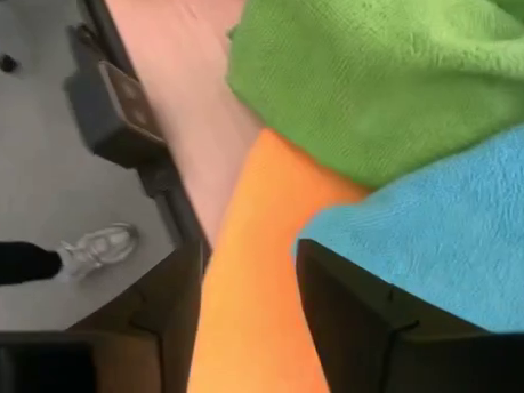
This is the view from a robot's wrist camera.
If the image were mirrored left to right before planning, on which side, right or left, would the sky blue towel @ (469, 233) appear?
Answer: left
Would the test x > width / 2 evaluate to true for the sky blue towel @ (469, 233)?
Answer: yes
